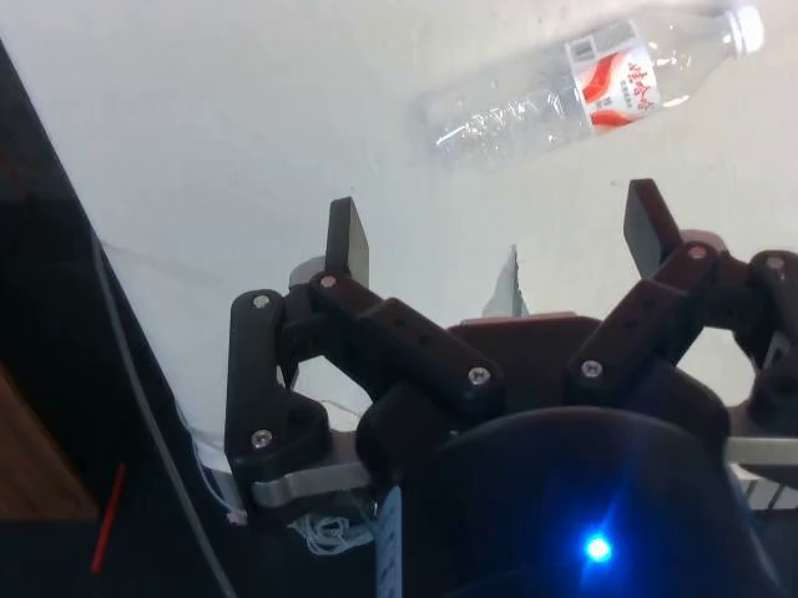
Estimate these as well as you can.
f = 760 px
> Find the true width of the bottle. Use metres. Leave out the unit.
0.069
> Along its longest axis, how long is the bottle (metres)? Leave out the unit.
0.238
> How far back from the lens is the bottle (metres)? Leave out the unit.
0.502
